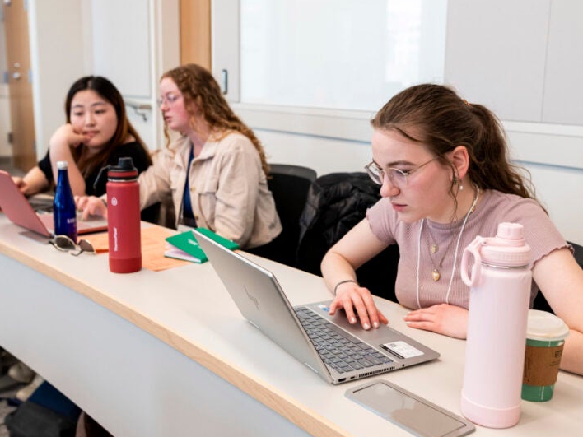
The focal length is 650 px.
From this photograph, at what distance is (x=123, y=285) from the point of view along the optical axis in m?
1.39

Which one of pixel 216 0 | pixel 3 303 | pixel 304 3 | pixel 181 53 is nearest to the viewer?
pixel 3 303

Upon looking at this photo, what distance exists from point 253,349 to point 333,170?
5.42ft

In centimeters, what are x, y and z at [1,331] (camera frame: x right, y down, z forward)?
(-83, 32, 185)

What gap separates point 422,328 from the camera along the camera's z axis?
1170 mm

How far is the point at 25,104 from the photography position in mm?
6265

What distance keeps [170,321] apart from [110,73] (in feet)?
12.2

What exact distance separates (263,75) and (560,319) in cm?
231

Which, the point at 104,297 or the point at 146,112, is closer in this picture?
the point at 104,297

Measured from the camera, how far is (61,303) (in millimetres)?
1537

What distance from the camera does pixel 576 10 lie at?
1717 millimetres

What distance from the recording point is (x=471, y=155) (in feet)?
4.05

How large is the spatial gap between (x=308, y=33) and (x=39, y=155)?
308 centimetres

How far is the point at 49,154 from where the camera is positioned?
2427 millimetres

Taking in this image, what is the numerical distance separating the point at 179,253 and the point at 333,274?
0.45 metres

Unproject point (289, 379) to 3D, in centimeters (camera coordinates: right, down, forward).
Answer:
(0, 24, 96)

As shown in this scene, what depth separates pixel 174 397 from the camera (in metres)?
1.18

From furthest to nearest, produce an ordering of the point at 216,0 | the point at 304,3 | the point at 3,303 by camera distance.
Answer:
the point at 216,0 > the point at 304,3 > the point at 3,303

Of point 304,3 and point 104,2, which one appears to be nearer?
point 304,3

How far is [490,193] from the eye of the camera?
128 centimetres

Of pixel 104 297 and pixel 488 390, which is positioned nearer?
pixel 488 390

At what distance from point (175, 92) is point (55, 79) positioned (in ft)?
10.0

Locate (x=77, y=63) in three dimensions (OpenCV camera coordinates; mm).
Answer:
(-1625, -1177, 4912)
